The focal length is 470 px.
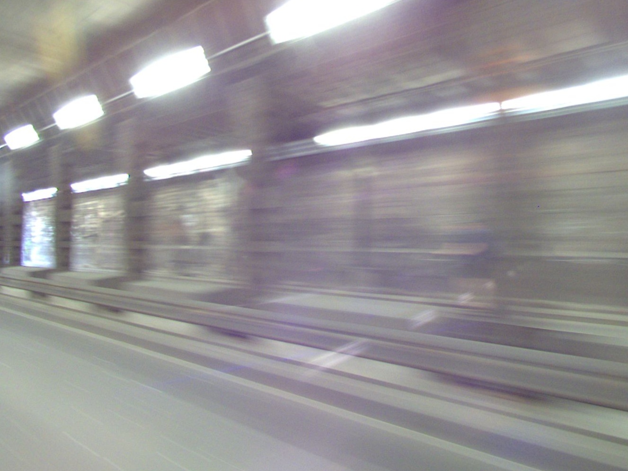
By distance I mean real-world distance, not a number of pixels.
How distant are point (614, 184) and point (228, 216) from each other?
11706mm

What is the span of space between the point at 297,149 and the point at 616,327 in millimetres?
9156

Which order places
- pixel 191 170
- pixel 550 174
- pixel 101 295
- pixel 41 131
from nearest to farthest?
pixel 101 295, pixel 550 174, pixel 41 131, pixel 191 170

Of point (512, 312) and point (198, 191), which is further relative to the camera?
point (198, 191)

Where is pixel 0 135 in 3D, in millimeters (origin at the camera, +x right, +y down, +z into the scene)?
(-9034, -2814, 13653)

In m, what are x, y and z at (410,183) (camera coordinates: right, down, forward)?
(2.43, -1.27, 11.79)

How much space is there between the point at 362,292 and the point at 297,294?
2.03 m

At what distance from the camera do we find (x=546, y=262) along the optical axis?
957 centimetres

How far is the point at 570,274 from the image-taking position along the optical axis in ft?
30.4

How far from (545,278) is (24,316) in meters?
10.8

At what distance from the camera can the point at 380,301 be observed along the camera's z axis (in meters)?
11.7

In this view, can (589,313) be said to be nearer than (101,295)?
No

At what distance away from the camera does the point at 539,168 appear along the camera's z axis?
9.73 metres

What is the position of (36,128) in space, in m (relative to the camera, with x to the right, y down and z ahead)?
(-6.84, -2.57, 11.67)

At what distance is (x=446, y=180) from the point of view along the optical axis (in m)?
11.1

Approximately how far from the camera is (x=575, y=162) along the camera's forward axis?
9252 mm

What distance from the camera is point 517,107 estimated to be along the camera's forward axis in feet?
13.1

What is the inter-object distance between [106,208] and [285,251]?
1258cm

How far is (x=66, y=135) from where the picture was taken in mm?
10653

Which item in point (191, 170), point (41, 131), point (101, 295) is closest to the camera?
point (101, 295)

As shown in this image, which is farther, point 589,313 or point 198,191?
point 198,191

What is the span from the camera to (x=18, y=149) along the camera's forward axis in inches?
496

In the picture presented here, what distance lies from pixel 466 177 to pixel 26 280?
10.4 meters
